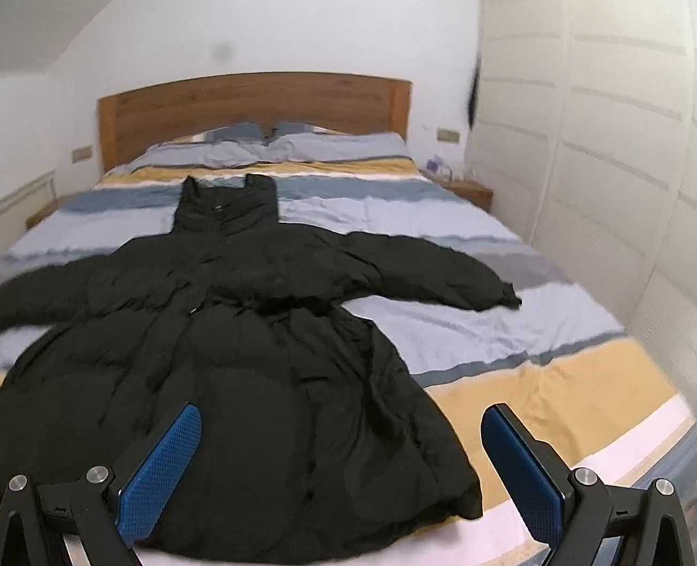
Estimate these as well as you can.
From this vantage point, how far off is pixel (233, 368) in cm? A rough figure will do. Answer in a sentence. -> In camera coordinates, pixel (233, 368) has a depth of 34 centimeters.
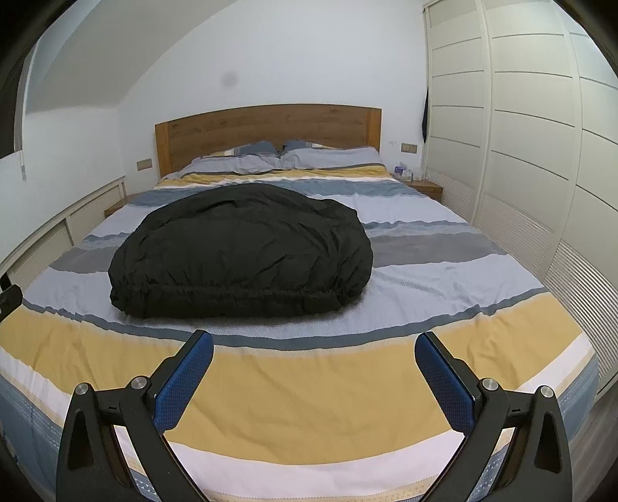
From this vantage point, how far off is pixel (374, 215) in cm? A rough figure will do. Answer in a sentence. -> In camera coordinates, pixel (374, 215) has a depth of 82 centimeters.
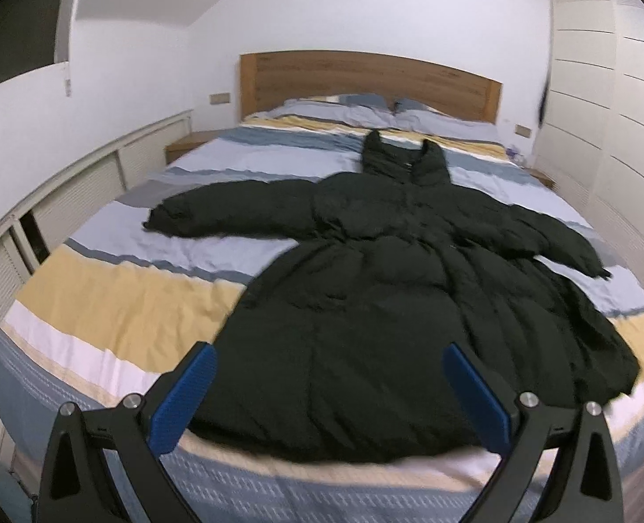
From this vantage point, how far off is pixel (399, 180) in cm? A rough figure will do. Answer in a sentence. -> In camera coordinates, pixel (399, 180) has a depth of 69 centimeters.
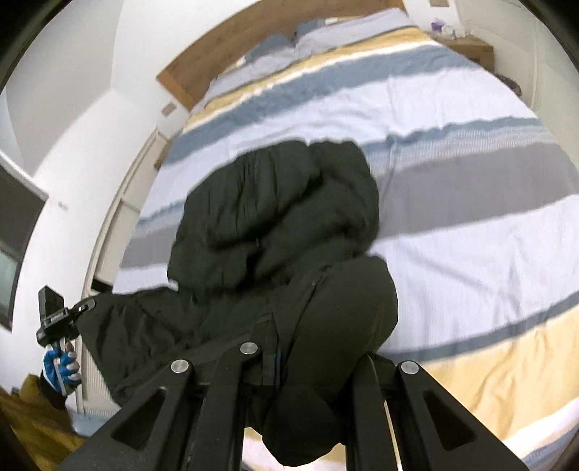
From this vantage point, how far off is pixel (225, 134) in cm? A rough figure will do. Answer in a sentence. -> In camera coordinates, pixel (225, 134) has a depth of 84 centimeters.
